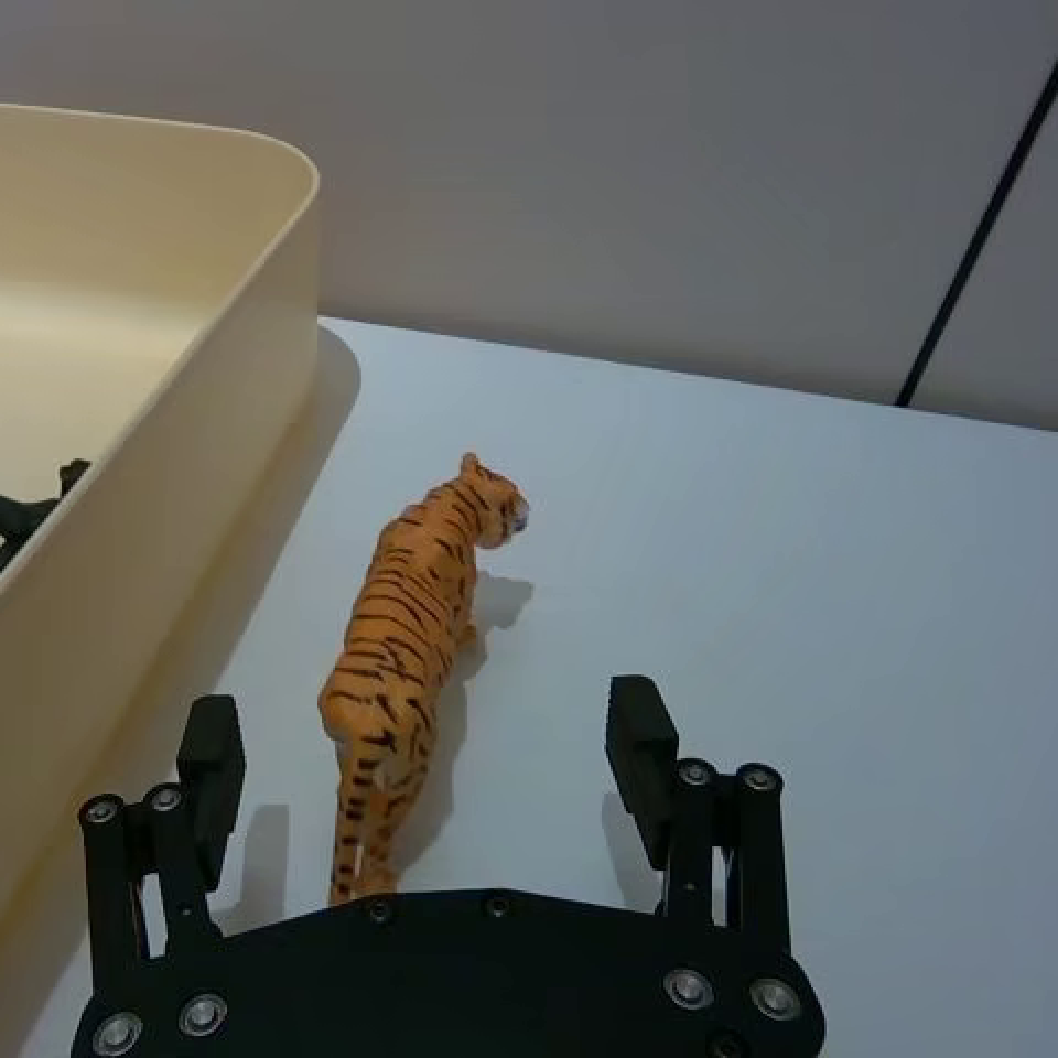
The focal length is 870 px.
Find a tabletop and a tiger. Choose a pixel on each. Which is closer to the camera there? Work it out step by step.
Tabletop: at (847, 574), depth ≈ 26.5 cm
Tiger: at (417, 607), depth ≈ 18.8 cm
Comparison: 18.8 < 26.5
Closer: tiger
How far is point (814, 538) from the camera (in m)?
0.275
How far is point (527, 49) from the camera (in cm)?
27.4
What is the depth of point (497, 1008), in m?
0.099
